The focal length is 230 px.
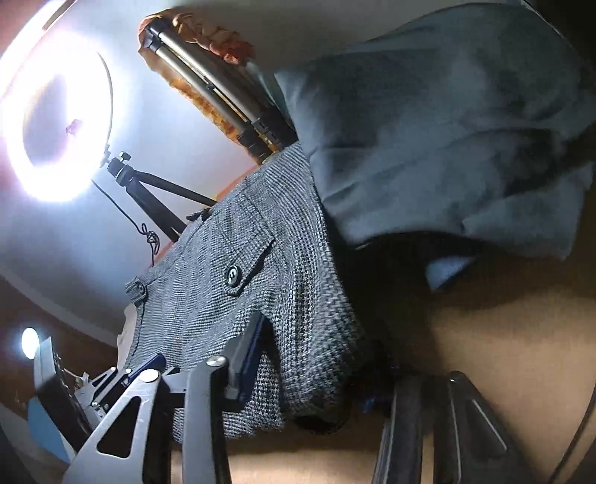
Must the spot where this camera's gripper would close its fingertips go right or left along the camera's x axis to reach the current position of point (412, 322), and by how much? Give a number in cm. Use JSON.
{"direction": "right", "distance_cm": 5.7}

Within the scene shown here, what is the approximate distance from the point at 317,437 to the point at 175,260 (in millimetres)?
275

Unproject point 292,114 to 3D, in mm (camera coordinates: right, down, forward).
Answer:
(-3, -100, 143)

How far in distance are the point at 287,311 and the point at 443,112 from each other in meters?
0.12

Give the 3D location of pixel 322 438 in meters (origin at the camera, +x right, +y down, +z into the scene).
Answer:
(0.013, 0.098, 0.094)

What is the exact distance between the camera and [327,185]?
0.11m

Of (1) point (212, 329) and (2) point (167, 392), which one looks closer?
(2) point (167, 392)

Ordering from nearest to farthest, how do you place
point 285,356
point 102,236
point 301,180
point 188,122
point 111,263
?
point 285,356, point 301,180, point 188,122, point 102,236, point 111,263

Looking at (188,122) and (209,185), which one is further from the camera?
(209,185)

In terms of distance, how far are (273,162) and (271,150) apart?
116 millimetres

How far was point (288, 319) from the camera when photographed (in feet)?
0.34

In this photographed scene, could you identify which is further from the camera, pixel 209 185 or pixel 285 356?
pixel 209 185

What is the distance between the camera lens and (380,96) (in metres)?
0.11

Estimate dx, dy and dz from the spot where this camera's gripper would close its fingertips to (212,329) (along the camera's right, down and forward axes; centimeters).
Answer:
(-7.2, 2.5, 4.6)

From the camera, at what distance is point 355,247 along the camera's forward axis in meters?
0.10

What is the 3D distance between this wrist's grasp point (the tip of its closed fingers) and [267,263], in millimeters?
45

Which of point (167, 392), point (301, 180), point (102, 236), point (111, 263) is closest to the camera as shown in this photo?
point (167, 392)

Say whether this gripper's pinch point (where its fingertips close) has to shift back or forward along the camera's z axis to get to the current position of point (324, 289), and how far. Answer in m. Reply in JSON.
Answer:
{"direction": "back", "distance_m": 0.032}

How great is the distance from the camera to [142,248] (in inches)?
22.41

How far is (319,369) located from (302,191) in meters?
0.11

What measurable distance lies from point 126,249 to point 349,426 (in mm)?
745

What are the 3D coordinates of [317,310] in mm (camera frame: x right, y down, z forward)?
(8, 24, 95)

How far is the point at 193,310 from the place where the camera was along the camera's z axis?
0.687 ft

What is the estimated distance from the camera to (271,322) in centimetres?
10.9

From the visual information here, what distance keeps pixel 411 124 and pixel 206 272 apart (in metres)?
0.21

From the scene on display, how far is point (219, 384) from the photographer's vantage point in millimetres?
69

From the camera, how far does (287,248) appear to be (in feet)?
0.46
